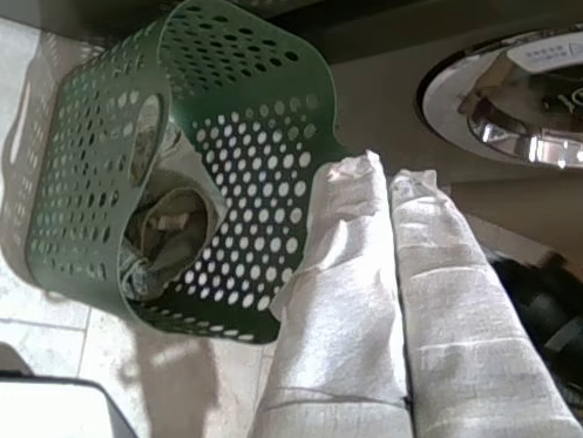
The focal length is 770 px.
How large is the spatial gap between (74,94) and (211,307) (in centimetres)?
34.8

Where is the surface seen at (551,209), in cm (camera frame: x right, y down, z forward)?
(47.0, -1.6, 135.9)

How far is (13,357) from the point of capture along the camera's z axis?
1038 millimetres

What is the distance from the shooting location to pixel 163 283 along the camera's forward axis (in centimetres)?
109.2

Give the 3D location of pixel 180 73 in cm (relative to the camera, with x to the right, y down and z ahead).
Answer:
(-15.4, -19.9, 105.1)

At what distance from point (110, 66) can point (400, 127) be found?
424mm

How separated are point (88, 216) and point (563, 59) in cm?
57.6

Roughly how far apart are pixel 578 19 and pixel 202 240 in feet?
1.914

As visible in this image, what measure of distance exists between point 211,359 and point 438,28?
68.0 centimetres

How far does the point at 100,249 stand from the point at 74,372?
321mm

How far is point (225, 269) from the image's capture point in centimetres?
108.4

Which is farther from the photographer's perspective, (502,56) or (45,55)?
(45,55)

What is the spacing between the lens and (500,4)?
779 millimetres

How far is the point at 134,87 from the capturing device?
2.900ft

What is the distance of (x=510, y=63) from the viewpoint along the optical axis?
2.921ft

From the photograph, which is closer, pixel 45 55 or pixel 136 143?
pixel 136 143

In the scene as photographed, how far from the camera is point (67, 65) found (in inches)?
43.86

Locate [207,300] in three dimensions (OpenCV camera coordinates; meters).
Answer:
(-0.120, 0.116, 1.082)

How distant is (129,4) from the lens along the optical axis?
0.944 metres

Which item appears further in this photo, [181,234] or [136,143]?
[181,234]

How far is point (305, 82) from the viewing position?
102.3cm
